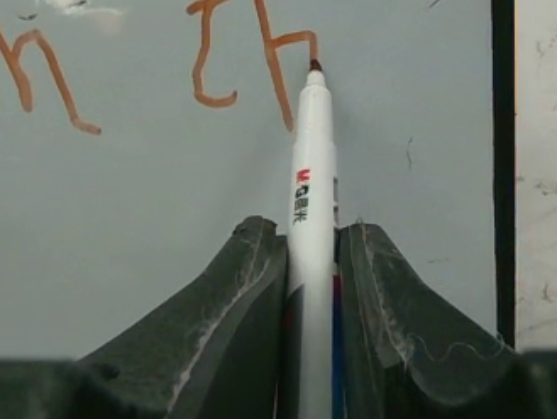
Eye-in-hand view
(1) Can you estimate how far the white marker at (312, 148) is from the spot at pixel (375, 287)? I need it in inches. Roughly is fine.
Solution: About 2in
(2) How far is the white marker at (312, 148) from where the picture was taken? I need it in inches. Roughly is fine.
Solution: About 6in
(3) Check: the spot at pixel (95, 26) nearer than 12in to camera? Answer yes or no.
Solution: Yes
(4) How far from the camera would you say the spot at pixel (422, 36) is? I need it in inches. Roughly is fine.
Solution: About 7in
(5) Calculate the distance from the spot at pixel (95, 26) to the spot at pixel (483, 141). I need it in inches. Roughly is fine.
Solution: About 4in
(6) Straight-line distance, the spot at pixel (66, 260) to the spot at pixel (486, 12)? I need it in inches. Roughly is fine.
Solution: About 5in
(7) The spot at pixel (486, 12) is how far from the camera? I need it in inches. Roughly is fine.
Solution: About 7in
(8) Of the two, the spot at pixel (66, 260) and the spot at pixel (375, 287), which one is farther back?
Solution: The spot at pixel (66, 260)
